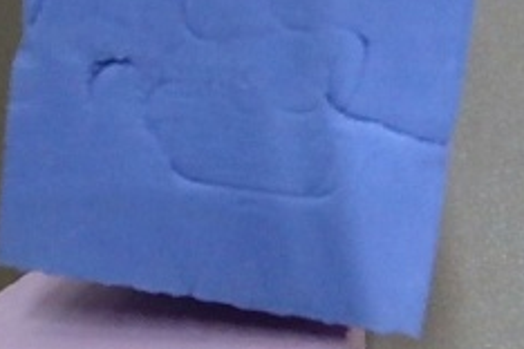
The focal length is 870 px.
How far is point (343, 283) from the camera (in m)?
0.108
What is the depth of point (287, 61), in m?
0.107
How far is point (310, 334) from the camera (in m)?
0.118
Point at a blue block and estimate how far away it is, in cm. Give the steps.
Position in the image: (238, 65)
Edges: (21, 42), (457, 93)
Size in the image = √((457 - 21)² + (93 - 42)²) = 439 px
True size ≈ 5.5 cm
Depth = focal length · true size / size in the image = 870 · 5.5 / 439 = 10.9 cm
